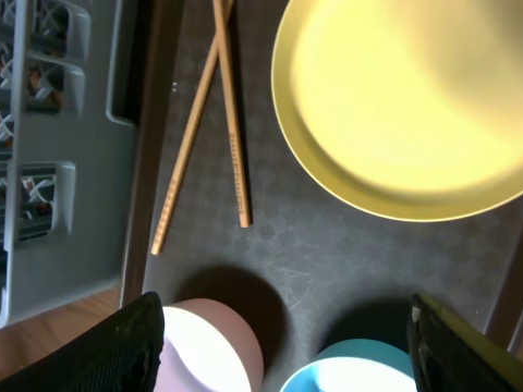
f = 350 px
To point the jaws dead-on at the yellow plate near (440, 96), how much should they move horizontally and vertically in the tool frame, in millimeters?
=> 98 mm to the right / 36 mm up
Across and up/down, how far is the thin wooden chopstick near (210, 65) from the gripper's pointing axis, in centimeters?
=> 5.6 cm to the left / 4.9 cm up
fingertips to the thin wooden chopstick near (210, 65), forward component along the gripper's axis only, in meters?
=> approx. 0.217 m
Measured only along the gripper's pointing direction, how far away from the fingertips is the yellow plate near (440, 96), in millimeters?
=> approx. 154 mm
